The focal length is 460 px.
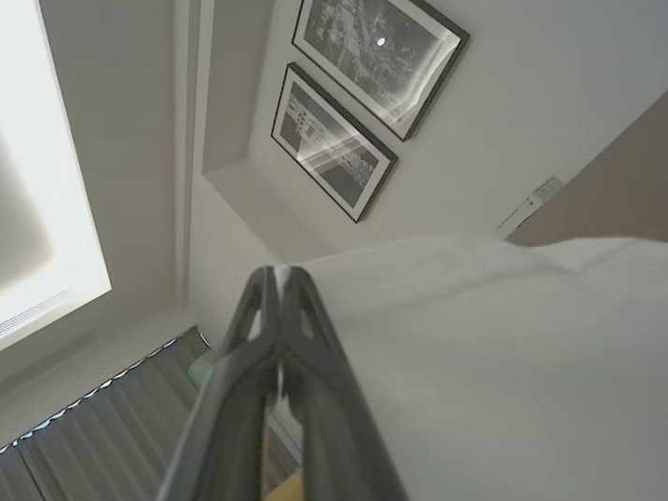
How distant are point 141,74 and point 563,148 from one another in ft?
5.725

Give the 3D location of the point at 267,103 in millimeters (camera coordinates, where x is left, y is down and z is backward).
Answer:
(326, -725, -2203)

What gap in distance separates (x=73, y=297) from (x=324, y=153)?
2021 mm

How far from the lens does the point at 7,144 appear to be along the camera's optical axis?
1852 mm

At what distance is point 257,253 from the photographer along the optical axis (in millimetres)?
2336

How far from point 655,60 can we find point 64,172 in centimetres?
234.5

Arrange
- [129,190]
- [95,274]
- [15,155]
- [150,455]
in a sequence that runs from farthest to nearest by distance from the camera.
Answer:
[150,455] > [95,274] > [129,190] > [15,155]

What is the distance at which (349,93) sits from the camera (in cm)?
181.6

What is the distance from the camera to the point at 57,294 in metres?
2.815

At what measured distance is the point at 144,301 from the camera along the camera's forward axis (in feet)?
11.386

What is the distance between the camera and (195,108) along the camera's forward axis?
2.162 metres

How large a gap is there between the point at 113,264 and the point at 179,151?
954mm

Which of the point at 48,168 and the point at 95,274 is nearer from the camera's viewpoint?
the point at 48,168

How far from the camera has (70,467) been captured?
3062 mm

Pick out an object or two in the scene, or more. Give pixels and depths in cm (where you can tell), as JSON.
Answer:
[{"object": "garment", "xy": [565, 393]}, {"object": "wall", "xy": [565, 1], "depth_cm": 118.0}]

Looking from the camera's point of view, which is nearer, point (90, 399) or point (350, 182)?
point (350, 182)

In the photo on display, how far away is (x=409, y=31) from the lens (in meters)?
1.504

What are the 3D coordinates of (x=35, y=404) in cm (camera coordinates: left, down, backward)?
(223.3, 116.7, -314.5)
